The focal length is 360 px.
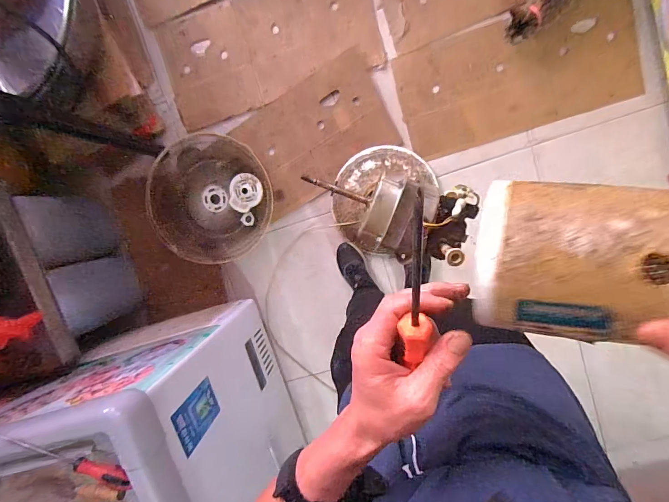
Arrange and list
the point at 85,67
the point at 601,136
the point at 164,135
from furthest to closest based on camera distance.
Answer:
the point at 164,135
the point at 601,136
the point at 85,67

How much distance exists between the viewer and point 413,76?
1203 mm

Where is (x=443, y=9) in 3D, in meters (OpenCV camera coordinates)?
(0.352, -0.778, 1.179)

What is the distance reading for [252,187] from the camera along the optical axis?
122.7 cm

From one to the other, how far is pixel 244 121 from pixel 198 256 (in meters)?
0.522

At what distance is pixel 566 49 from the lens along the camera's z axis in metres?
1.167

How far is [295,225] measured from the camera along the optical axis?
4.065ft

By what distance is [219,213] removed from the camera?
1.279 metres

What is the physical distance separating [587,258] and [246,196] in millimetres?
1125

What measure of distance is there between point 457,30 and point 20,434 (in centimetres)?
149.0

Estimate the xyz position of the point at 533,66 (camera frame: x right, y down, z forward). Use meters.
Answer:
(0.651, -0.602, 1.194)

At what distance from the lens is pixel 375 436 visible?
29.1 centimetres

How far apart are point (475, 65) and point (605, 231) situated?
1169 millimetres

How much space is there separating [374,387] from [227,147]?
44.03 inches

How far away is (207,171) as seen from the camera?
1.265 meters

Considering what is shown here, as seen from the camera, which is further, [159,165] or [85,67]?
[159,165]

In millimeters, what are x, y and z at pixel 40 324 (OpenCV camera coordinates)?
(-840, 209, 1001)

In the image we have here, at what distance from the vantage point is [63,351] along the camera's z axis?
1.069m

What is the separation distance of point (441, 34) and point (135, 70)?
1.010 meters

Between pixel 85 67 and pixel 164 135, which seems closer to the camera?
pixel 85 67

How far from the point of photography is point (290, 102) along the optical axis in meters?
1.301

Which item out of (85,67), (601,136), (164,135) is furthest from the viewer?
(164,135)
